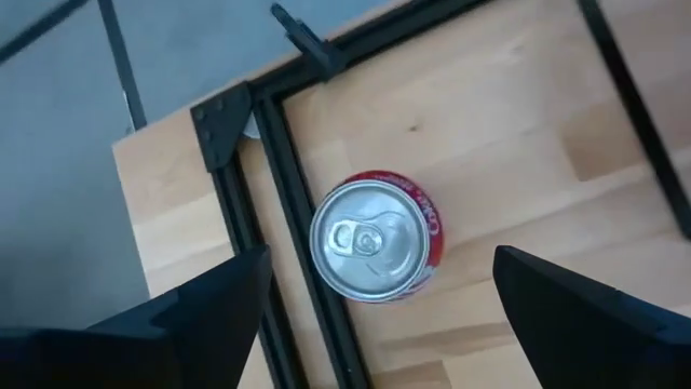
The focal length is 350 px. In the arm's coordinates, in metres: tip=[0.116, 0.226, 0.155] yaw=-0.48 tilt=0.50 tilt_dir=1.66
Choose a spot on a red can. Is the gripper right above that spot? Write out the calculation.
Red can: at (376, 236)
Where the gripper would land: (402, 248)
Gap right in the image ~ -0.012 m
Gap up in the image ~ 0.005 m
Image right, in the arm's axes = (cos(yaw), sin(yaw)) = (cos(-0.48), sin(-0.48)) = (0.887, -0.462)
Image up, in the arm's axes = (-sin(yaw), cos(yaw)) = (0.462, 0.887)
Move = gap right * image right + gap up * image up = -0.012 * (0.887, -0.462) + 0.005 * (0.462, 0.887) = (-0.008, 0.010) m
Target = tip + move = (0.116, 0.226) + (-0.008, 0.010) = (0.108, 0.236) m
Distance to move = sqrt((-0.008)**2 + 0.010**2) = 0.013 m
Lined up (within 0.02 m)? 0.013 < 0.02, so yes
